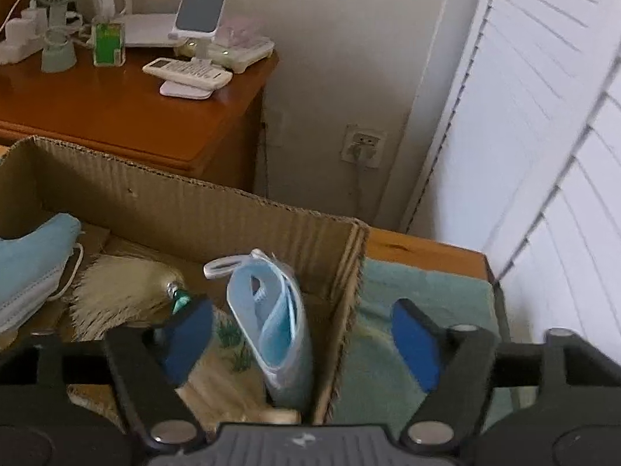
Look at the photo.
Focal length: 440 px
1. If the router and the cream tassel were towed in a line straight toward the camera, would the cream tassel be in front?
yes
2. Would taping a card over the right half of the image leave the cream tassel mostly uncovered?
yes
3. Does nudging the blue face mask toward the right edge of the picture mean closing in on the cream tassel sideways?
no
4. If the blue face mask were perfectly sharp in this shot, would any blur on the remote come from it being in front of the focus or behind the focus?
behind the focus
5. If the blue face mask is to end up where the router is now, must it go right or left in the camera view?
left
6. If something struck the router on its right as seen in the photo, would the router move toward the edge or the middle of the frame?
the edge
